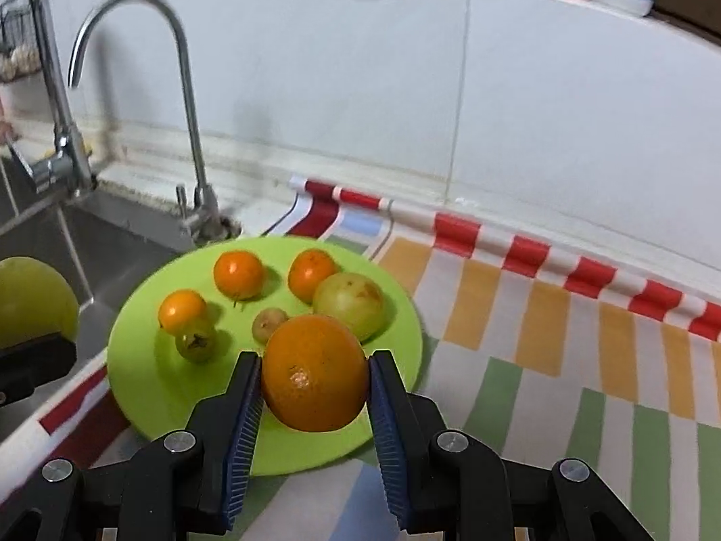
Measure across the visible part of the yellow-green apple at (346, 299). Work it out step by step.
Physical span ≈ 5.2 cm
Endpoints: (321, 283), (387, 325)
Span in pixels = sqrt((387 - 321)^2 + (325 - 283)^2) = 78 px
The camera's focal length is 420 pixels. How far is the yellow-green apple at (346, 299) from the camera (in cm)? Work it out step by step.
Distance = focal length * physical span / span in pixels = 420 * 5.2 / 78 = 28.0 cm
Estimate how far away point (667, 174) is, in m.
0.25
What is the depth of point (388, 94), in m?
0.35
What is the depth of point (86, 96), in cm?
58.5
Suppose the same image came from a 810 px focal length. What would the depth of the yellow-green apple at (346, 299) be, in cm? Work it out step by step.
Distance = focal length * physical span / span in pixels = 810 * 5.2 / 78 = 54.0 cm
